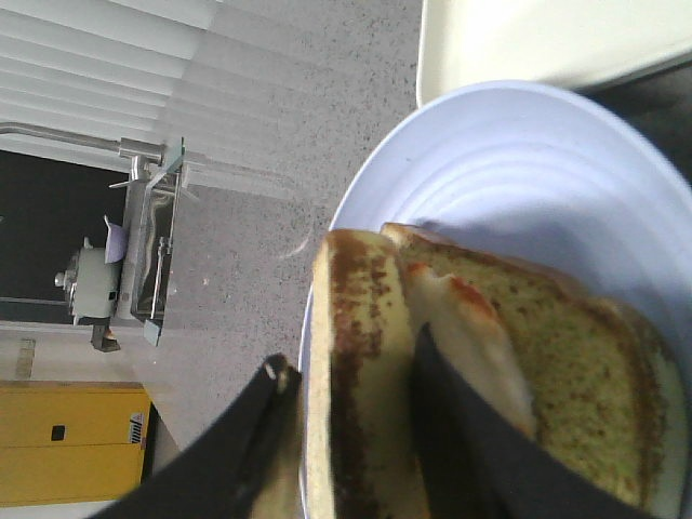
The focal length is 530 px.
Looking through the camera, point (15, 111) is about 117.9 cm away.
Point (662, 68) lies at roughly 15.3 cm from the camera.
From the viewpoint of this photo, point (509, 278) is 16.2 cm away.
